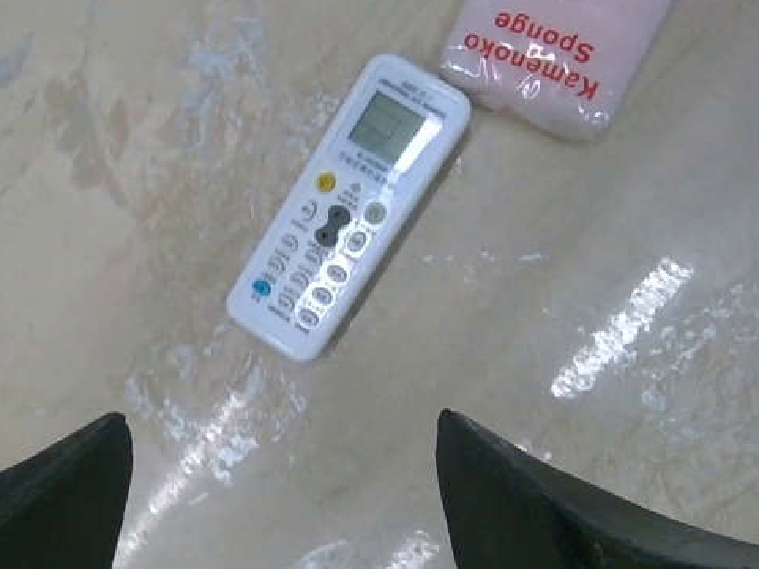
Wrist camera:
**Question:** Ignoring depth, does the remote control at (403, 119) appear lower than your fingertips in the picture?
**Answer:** No.

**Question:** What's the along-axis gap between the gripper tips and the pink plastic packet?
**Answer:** The along-axis distance from the fingertips to the pink plastic packet works out to 15.9 centimeters.

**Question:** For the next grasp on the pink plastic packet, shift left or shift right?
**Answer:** To reach the pink plastic packet, the hand has to go right.

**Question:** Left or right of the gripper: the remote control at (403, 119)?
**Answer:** Measured against the claw, the remote control lies right.

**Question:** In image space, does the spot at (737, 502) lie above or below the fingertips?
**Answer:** The spot at (737, 502) appears below the fingertips in the image.

